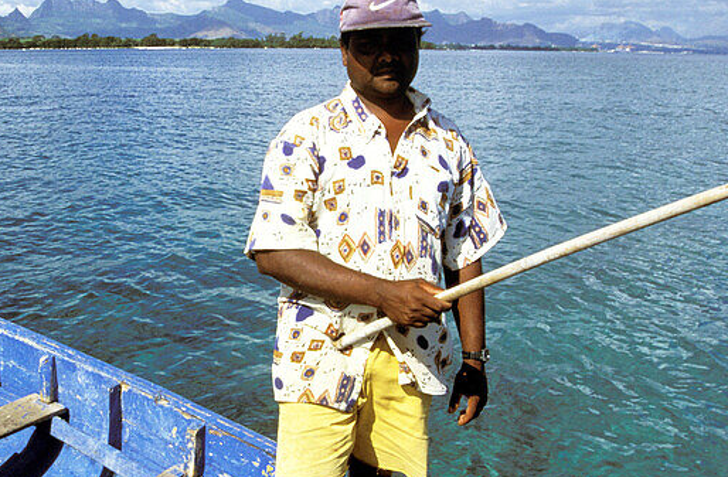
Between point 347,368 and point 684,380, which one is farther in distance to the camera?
point 684,380

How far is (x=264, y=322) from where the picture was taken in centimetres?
1087

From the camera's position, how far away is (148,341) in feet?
32.9

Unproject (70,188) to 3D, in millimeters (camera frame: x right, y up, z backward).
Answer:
(-7866, 1340, -19380)

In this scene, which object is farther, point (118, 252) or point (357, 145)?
point (118, 252)

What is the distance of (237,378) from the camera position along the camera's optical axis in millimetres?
9096

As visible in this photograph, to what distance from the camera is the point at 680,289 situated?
1296 centimetres

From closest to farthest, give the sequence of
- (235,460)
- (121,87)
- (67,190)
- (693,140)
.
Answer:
(235,460)
(67,190)
(693,140)
(121,87)

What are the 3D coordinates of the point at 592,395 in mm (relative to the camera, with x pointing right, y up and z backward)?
(2664, -1884, -9288)

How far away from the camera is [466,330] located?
336 centimetres

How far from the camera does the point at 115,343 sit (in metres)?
9.94

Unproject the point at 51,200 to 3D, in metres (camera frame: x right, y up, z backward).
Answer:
(-7.79, 0.97, -18.00)

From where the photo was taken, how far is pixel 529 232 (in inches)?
638

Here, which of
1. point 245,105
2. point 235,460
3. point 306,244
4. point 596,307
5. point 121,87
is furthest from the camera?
point 121,87

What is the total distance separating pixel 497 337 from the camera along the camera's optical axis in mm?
10666

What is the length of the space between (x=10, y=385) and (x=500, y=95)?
51962 millimetres

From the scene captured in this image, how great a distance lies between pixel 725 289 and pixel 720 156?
16.4 meters

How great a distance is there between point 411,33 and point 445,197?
63 centimetres

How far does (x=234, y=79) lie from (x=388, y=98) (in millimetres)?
68745

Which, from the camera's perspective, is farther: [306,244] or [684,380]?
[684,380]

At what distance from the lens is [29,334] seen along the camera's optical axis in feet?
19.4

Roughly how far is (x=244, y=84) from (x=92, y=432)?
6062cm

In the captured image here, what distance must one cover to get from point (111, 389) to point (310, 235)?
10.5 feet
